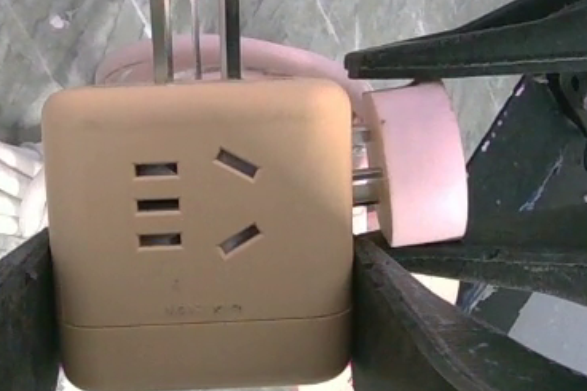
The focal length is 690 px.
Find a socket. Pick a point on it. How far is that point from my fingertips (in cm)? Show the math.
Where the fingertips would meet: pixel (210, 248), depth: about 14.9 cm
Socket: pixel (196, 169), depth: about 12.1 cm
Forward = object depth - fingertip depth = 12.1 - 14.9 = -2.8 cm
Right of the fingertips: about -0.1 cm
Down from the fingertips: about -1.7 cm
Distance = sqrt(forward^2 + right^2 + down^2) = sqrt((-2.8)^2 + (-0.1)^2 + (-1.7)^2) = 3.3 cm
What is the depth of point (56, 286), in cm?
12.8
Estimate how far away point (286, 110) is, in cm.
12.0
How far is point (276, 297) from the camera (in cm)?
12.5
